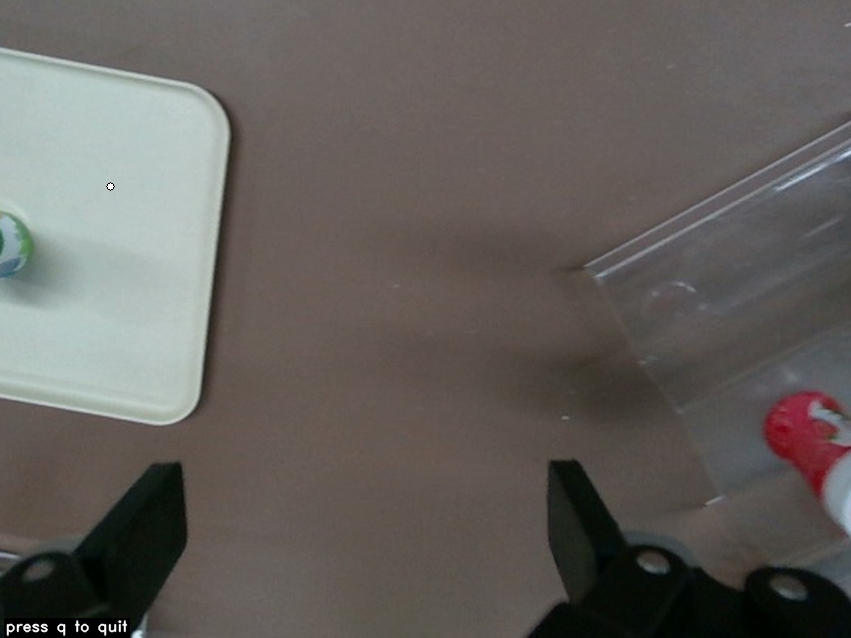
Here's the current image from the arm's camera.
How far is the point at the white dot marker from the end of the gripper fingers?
about 38.2cm

